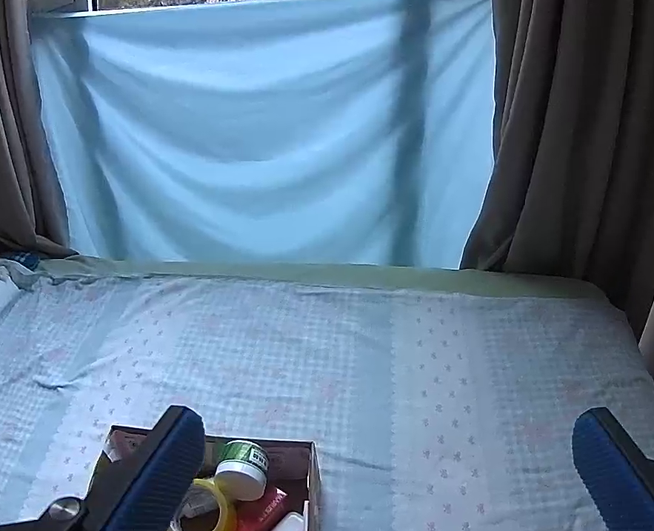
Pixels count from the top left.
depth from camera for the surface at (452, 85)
about 98.0 cm

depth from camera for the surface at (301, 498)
about 57.9 cm

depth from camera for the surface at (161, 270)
about 105.3 cm

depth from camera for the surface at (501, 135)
about 84.6 cm

